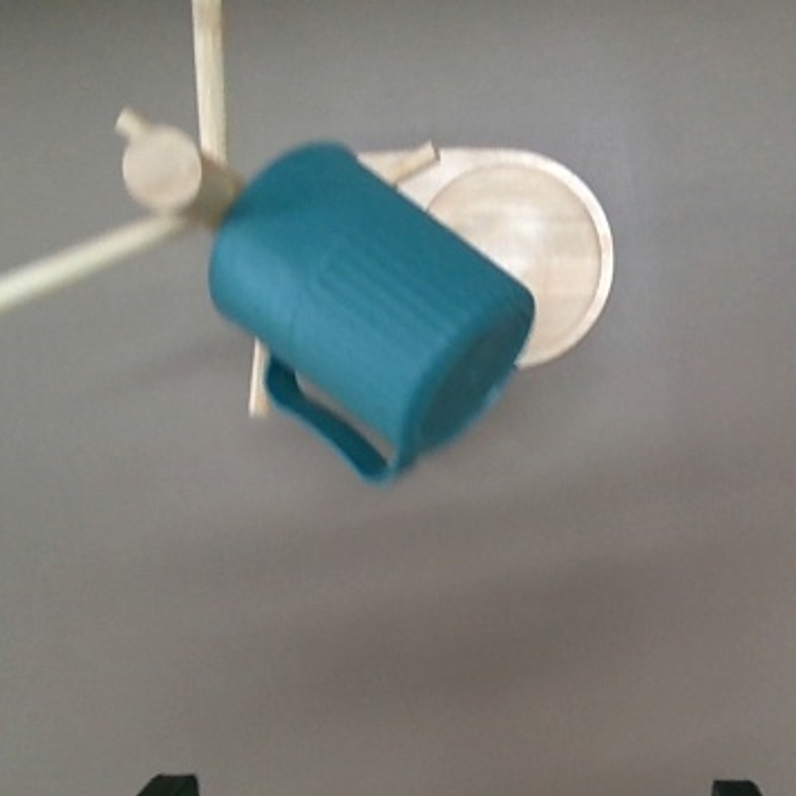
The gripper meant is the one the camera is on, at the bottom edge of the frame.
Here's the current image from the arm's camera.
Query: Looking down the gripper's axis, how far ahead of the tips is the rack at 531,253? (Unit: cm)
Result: 40.3 centimetres in the pointing direction.
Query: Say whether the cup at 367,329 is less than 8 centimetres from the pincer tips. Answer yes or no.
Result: no
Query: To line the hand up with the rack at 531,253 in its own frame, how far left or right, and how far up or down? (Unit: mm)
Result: The sideways and vertical offset from the gripper's axis to the rack at 531,253 is 20 millimetres right and 162 millimetres up.
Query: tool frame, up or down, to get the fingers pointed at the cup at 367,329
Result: To aim directly at the cup at 367,329, the end effector must shift, in its own frame, up.
